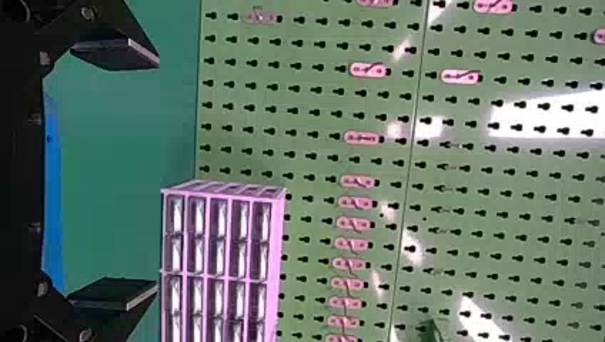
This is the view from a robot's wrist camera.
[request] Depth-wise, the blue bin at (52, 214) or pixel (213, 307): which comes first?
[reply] the blue bin at (52, 214)
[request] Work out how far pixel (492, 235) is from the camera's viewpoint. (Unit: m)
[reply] 0.706 m
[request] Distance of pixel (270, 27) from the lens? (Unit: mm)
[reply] 682 mm
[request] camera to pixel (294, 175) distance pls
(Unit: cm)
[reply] 71.6 cm
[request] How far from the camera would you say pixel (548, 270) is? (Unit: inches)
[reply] 27.8 in
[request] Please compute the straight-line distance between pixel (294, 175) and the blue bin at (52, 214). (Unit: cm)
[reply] 52.1 cm
